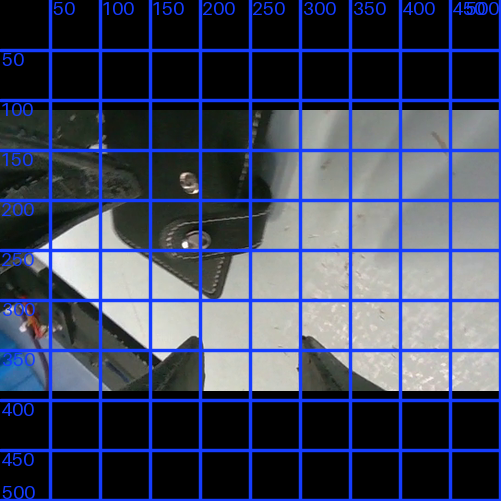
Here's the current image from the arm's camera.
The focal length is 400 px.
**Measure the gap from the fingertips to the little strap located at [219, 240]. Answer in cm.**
4.0

